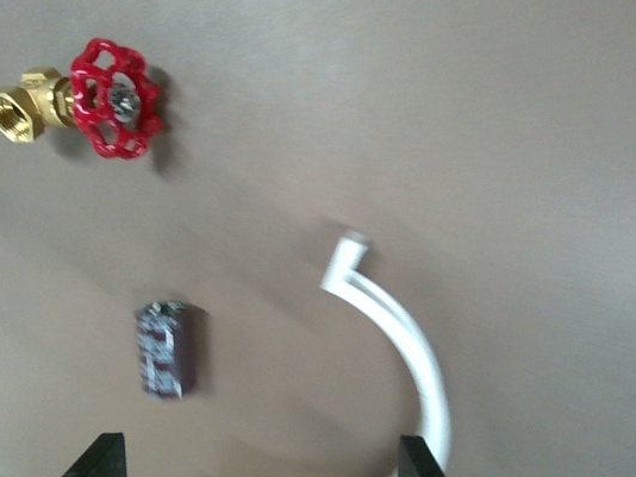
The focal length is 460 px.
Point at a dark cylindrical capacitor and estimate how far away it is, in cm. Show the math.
Location: (164, 350)
Endpoints: (169, 301), (169, 399)
Apparent size = 399 − 301 = 98 px
True size ≈ 5.1 cm
Depth = focal length × true size / apparent size = 460 × 5.1 / 98 = 23.9 cm
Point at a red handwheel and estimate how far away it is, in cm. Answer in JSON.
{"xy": [86, 104], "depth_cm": 18.6}
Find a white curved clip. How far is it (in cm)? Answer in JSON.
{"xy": [413, 364], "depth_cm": 20.8}
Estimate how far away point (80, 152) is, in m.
0.24
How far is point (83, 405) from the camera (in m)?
0.29
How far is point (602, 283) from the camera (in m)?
0.20
